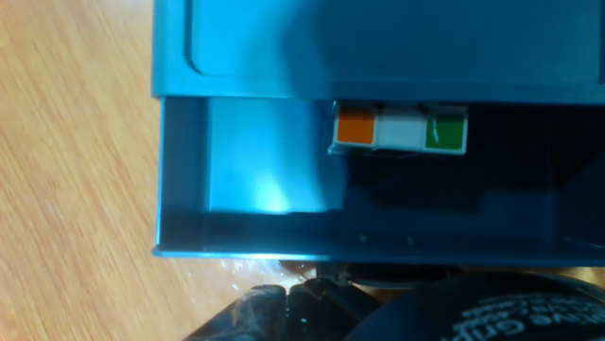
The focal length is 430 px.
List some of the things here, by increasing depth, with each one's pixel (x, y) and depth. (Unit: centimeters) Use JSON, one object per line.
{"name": "blue drawer box", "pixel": [247, 91], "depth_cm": 16.9}
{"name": "colored block", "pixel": [355, 125], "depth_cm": 19.2}
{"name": "colored block", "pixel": [443, 132], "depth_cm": 19.2}
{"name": "colored block", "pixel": [399, 129], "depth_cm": 19.2}

